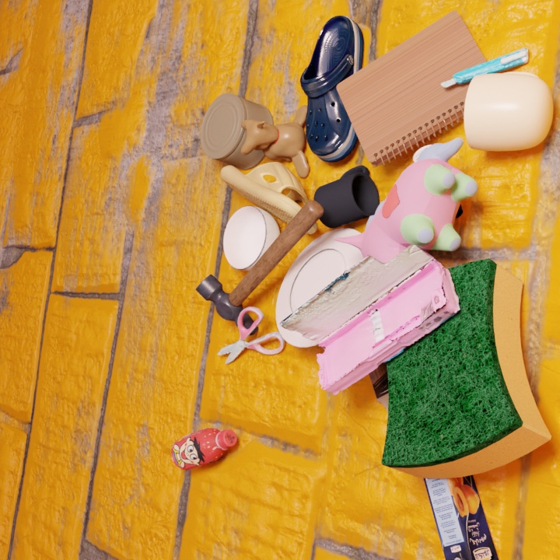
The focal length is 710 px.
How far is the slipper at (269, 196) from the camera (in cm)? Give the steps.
Opposite edges: (226, 165), (294, 216)
Physical size parallel to the image plane ≈ 14.7 cm
Size in the image = √((294 - 226)² + (216 - 165)²) = 85 px
Depth = focal length × physical size / size in the image = 710 × 14.7 / 85 = 122.8 cm
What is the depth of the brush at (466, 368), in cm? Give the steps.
Opposite edges: (465, 263), (465, 476)
Physical size parallel to the image plane ≈ 27.2 cm
Size in the image = 476 - 263 = 213 px
Depth = focal length × physical size / size in the image = 710 × 27.2 / 213 = 90.7 cm
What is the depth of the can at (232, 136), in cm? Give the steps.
Opposite edges: (200, 131), (264, 155)
Physical size parallel to the image plane ≈ 12.9 cm
Size in the image = √((264 - 200)² + (155 - 131)²) = 68 px
Depth = focal length × physical size / size in the image = 710 × 12.9 / 68 = 134.7 cm
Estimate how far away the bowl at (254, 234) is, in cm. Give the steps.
Opposite edges: (268, 212), (226, 260)
Physical size parallel to the image plane ≈ 11.2 cm
Size in the image = √((268 - 226)² + (260 - 212)²) = 64 px
Depth = focal length × physical size / size in the image = 710 × 11.2 / 64 = 124.2 cm
